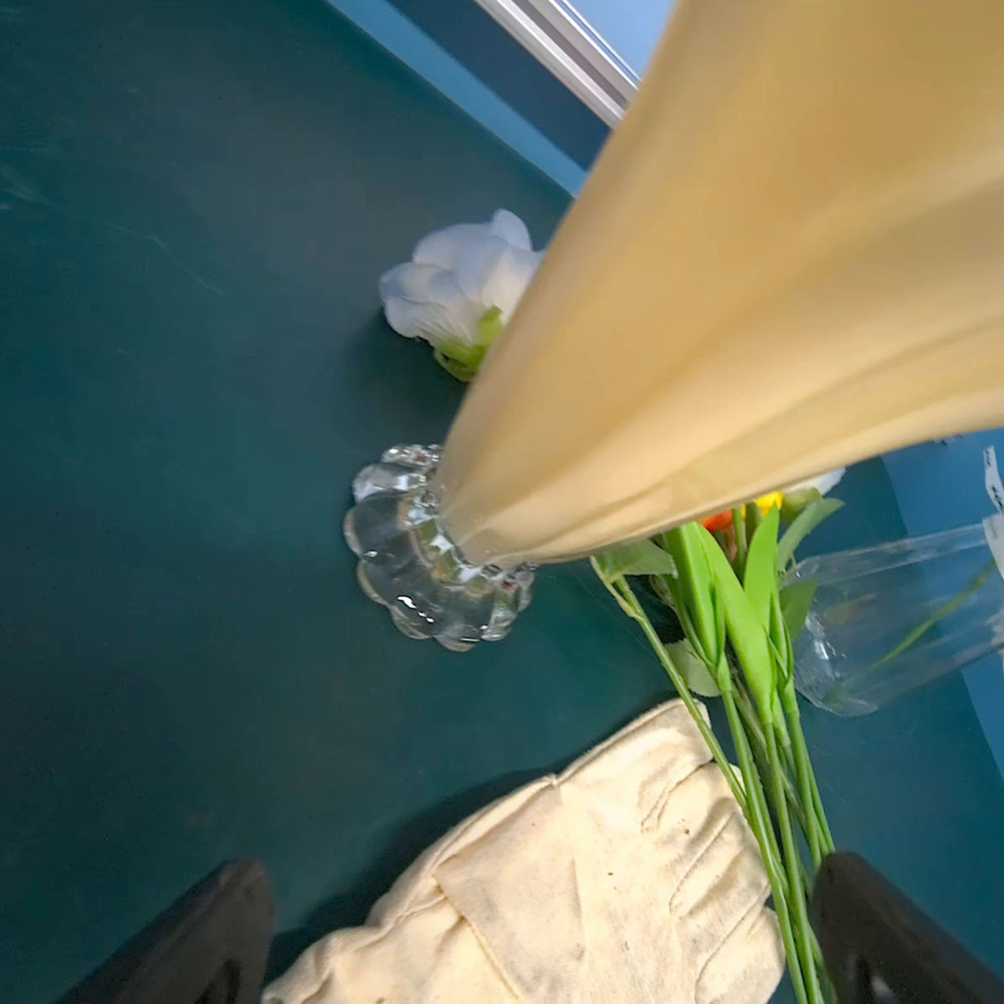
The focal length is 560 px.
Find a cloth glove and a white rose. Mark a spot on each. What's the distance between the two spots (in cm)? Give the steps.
Cloth glove: at (581, 886), depth ≈ 22.0 cm
White rose: at (457, 279), depth ≈ 23.8 cm
Offset in the image plane ≈ 23.5 cm
Depth offset = 23.8 - 22.0 = 1.8 cm
Straight-line distance = sqrt(offset in the image plane^2 + depth offset^2) = sqrt(23.5^2 + 1.8^2) = 23.6 cm
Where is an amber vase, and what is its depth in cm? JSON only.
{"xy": [883, 288], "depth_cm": 9.3}
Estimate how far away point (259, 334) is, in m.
0.226
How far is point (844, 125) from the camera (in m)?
0.085
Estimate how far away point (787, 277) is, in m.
0.101
